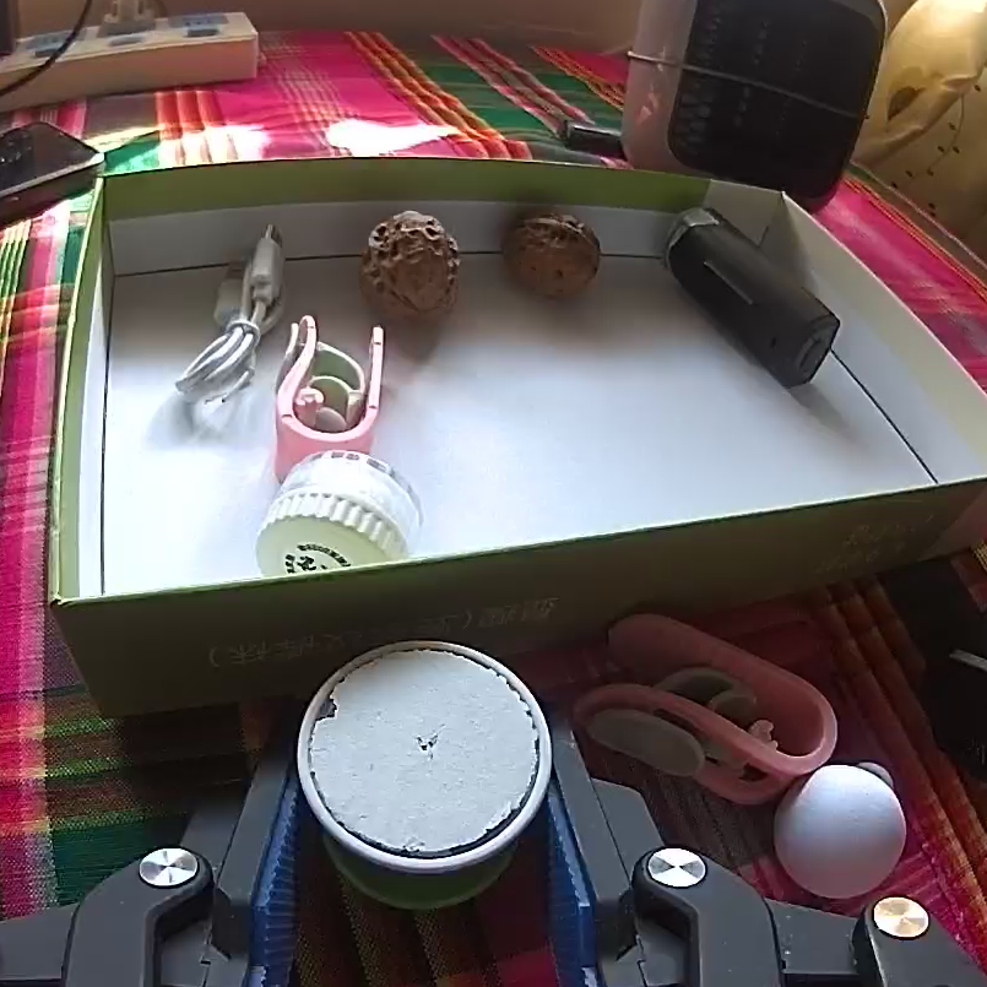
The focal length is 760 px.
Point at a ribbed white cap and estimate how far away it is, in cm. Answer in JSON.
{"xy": [342, 518], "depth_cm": 12.1}
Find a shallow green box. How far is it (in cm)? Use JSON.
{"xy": [493, 613], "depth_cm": 12.5}
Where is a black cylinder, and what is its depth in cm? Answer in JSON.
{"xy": [750, 297], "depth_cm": 21.0}
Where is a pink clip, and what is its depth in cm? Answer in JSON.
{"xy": [330, 399], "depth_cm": 16.7}
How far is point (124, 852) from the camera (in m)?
0.110
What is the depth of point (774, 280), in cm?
20.8
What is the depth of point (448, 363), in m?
0.196
